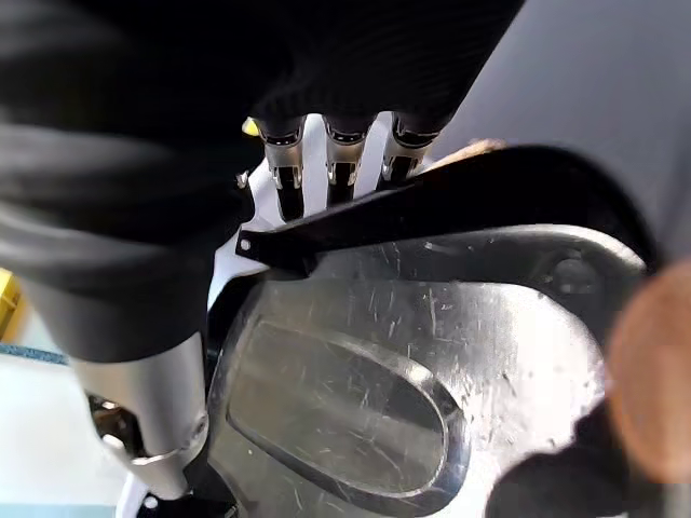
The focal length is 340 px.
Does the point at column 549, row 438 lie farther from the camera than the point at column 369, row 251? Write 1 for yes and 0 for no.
0
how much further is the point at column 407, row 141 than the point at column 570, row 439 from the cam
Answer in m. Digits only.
0.022
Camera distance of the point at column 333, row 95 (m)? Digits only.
0.075
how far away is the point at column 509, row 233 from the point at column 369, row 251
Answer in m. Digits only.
0.068
